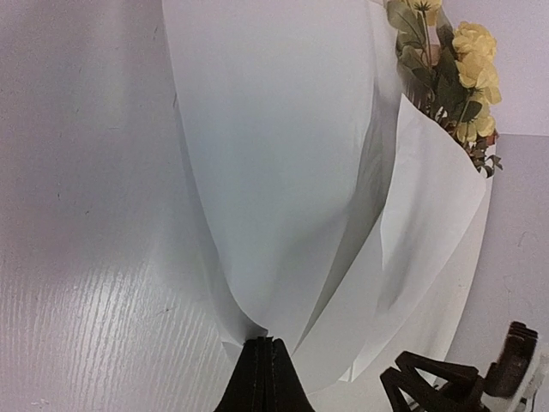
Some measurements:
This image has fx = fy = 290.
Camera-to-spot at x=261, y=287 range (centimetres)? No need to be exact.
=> The distance between the lens and the spot at x=261, y=287 is 20 cm.
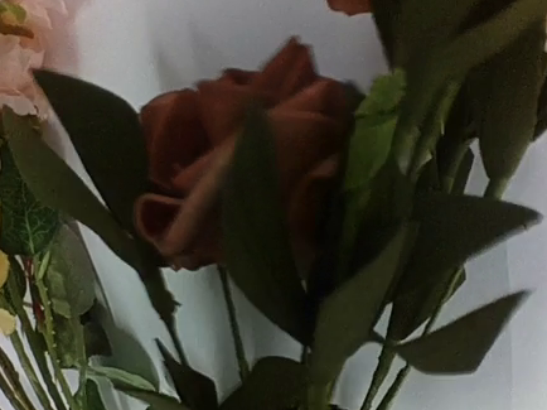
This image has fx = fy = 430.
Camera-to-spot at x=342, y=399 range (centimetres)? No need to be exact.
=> The distance between the lens and the spot at x=342, y=399 is 12 cm.
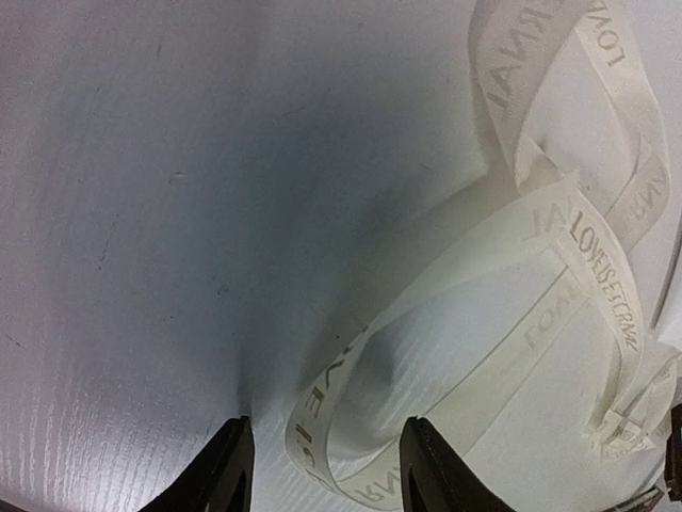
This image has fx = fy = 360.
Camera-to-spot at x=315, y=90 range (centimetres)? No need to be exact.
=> The distance between the lens and the spot at x=315, y=90 is 8 cm.
